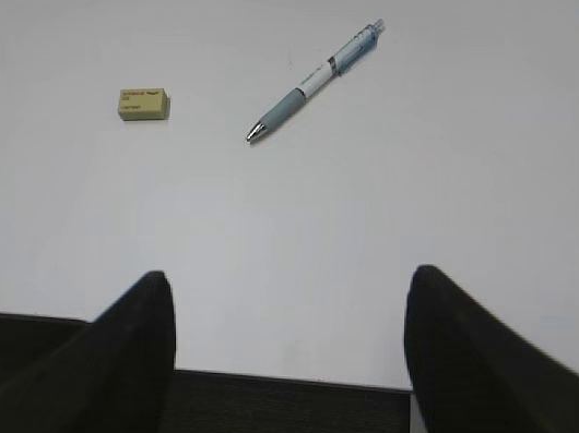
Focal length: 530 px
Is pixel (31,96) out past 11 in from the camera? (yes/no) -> yes
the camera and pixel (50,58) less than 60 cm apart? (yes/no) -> yes
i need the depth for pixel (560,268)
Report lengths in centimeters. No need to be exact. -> 32
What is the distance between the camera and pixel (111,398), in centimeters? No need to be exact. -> 9
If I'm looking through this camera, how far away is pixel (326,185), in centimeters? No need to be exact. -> 36
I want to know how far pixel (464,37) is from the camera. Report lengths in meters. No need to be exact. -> 0.40
